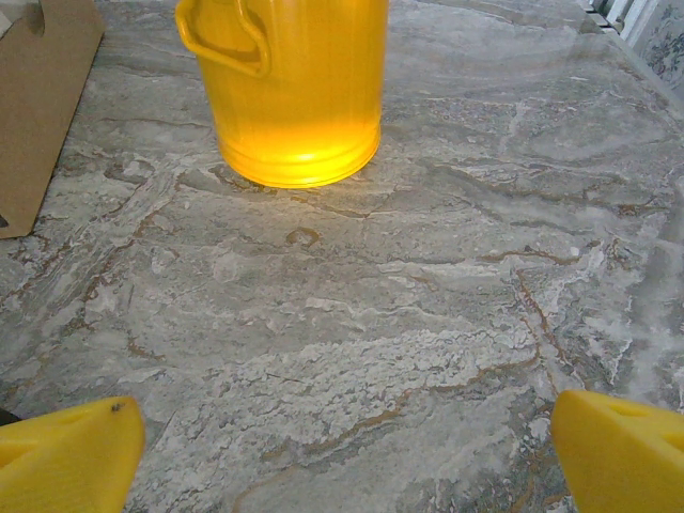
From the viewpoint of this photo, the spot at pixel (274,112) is 6.9 inches away.
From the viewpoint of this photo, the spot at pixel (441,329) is 6.5 inches away.
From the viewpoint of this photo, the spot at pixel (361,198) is 8.2 inches away.
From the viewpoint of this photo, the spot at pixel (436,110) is 10.0 inches away.
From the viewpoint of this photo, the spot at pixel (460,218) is 7.9 inches away.
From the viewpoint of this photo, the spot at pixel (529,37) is 12.4 inches away.
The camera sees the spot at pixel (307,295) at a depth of 6.8 inches.
